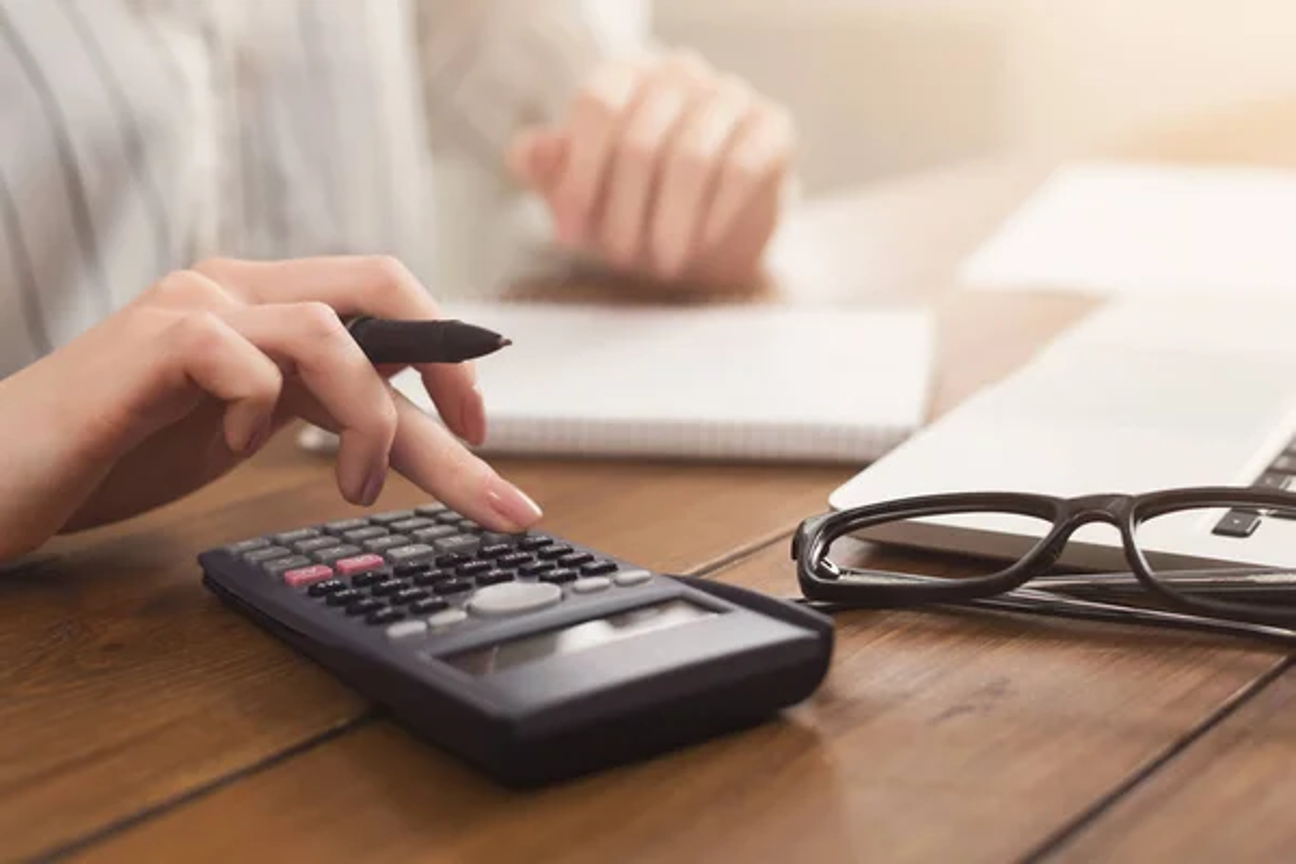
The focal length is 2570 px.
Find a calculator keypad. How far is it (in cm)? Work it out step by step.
Location: (428, 569)
Opposite edges: (225, 547), (649, 577)
Size in pixels = √((649 − 225)² + (577 − 547)²) = 425 px
True size ≈ 9.8 cm
Distance = focal length × true size ÷ size in pixels = 2570 × 9.8 ÷ 425 = 59.3 cm
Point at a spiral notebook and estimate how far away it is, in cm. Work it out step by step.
Location: (700, 381)
Opposite edges: (394, 381), (929, 381)
Size in pixels = 929 − 394 = 535 px
True size ≈ 16.9 cm
Distance = focal length × true size ÷ size in pixels = 2570 × 16.9 ÷ 535 = 81.2 cm
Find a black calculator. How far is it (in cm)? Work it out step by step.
Location: (523, 638)
Opposite edges: (204, 582), (813, 690)
Size in pixels = √((813 − 204)² + (690 − 582)²) = 619 px
True size ≈ 13.2 cm
Distance = focal length × true size ÷ size in pixels = 2570 × 13.2 ÷ 619 = 54.8 cm
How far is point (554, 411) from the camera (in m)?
0.774
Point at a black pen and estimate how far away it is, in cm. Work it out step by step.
Location: (422, 340)
Opposite edges: (348, 331), (510, 344)
Size in pixels = √((510 − 348)² + (344 − 331)²) = 163 px
True size ≈ 4.1 cm
Distance = focal length × true size ÷ size in pixels = 2570 × 4.1 ÷ 163 = 64.6 cm
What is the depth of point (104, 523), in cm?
69.1
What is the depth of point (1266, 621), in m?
0.577
